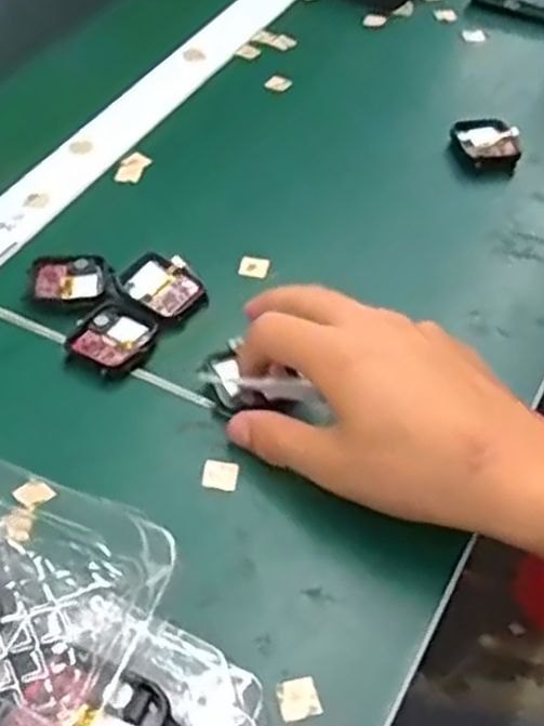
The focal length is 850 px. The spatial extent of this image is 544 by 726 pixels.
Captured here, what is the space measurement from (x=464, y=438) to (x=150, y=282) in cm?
20.6

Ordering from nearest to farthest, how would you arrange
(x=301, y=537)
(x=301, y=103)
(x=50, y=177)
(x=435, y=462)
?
(x=435, y=462) < (x=301, y=537) < (x=50, y=177) < (x=301, y=103)

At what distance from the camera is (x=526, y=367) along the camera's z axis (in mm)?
457

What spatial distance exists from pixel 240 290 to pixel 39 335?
0.115 m

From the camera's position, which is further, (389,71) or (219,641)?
(389,71)

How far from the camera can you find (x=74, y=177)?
21.30 inches

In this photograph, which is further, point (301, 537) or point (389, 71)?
point (389, 71)

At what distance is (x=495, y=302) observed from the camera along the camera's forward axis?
1.570 feet

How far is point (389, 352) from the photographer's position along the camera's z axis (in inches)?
14.08

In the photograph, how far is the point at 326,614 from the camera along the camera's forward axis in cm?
34.7

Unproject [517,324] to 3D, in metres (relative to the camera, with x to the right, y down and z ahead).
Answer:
(0.128, -0.019, 0.471)

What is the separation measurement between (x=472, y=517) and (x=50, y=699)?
0.191 meters

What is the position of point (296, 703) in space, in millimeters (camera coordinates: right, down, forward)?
(9, 131, 320)

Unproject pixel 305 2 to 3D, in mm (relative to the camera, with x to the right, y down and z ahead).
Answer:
(24, -287, 716)

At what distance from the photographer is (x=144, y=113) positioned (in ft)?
1.958

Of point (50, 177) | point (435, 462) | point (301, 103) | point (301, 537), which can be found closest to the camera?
point (435, 462)

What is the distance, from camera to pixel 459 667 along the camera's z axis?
1078mm

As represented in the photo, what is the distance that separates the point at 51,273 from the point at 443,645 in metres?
0.821

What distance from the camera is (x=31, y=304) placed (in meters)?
0.461

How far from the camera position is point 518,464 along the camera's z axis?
33.2 cm

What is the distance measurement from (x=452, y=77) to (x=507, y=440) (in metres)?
0.391

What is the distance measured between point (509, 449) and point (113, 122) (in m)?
0.378

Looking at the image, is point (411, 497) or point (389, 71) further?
point (389, 71)
